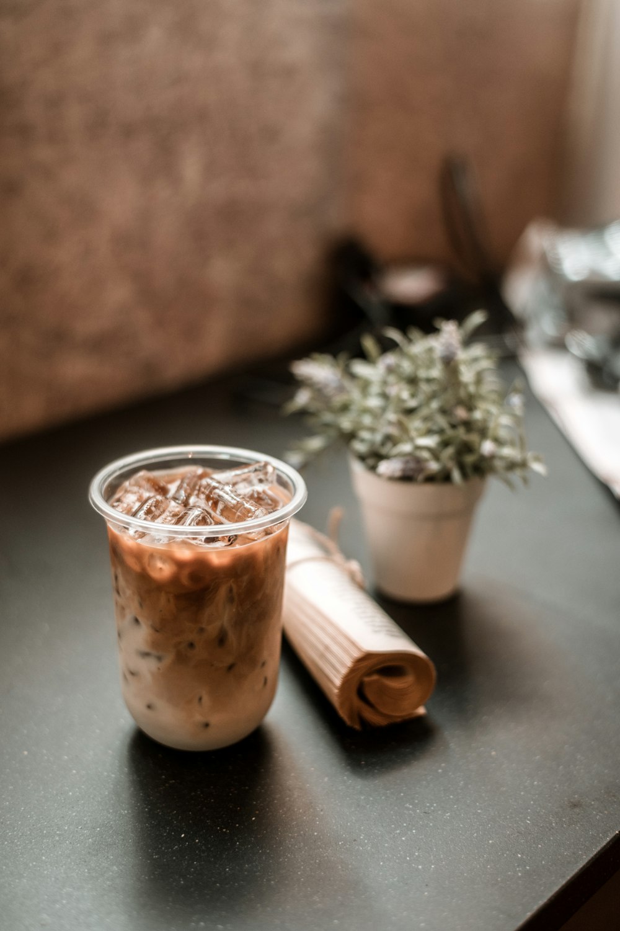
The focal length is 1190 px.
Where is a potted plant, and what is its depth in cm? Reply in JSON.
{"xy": [417, 445], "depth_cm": 60.4}
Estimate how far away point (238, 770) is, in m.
0.530
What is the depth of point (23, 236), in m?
0.848
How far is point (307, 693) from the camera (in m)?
0.578
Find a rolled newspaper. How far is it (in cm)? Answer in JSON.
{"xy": [350, 636], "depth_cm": 55.3}
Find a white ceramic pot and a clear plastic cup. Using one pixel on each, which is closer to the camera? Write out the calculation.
White ceramic pot: pixel (416, 531), depth ≈ 62.8 cm
Clear plastic cup: pixel (198, 605), depth ≈ 50.0 cm
Depths: 50.0 < 62.8
Answer: clear plastic cup
